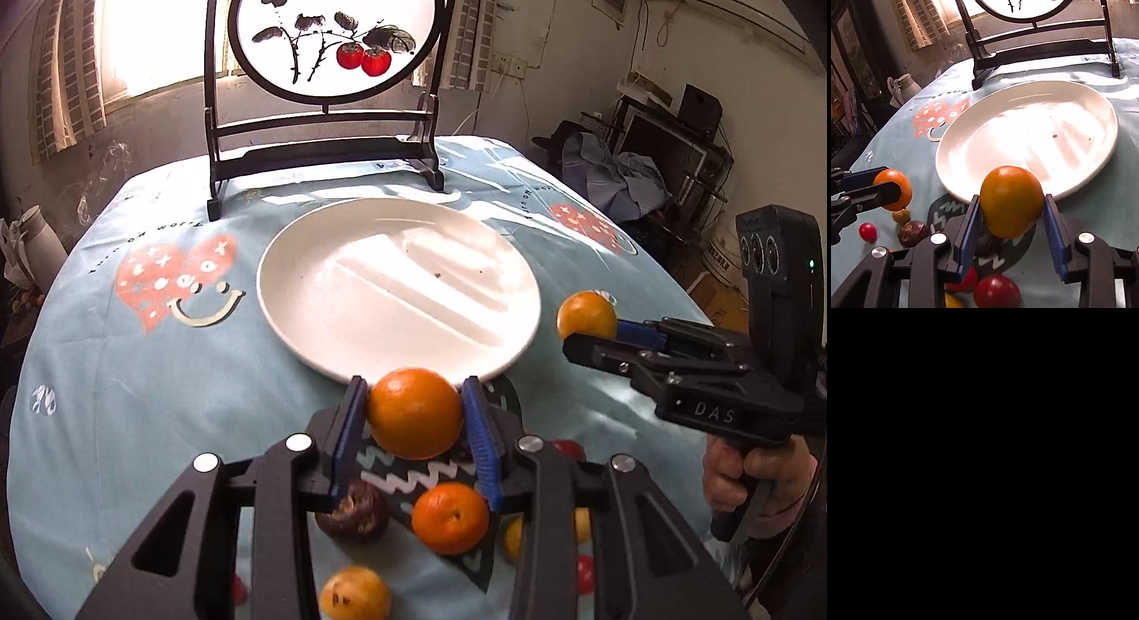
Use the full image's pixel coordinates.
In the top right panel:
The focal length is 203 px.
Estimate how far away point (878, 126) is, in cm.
174.4
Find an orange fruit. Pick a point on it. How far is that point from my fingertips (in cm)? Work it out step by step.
Where the fingertips would meet: pixel (1014, 204), depth ≈ 12.9 cm
Orange fruit: pixel (1012, 201), depth ≈ 10.0 cm
Ahead = object depth − fingertip depth = 10.0 − 12.9 = -2.9 cm
Right of the fingertips ≈ -0.1 cm
Down from the fingertips ≈ -1.0 cm
Distance = √(ahead² + right² + down²) = √((-2.9)² + (-0.1)² + (-1.0)²) = 3.1 cm
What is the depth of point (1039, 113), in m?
0.328
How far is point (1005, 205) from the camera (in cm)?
10.0
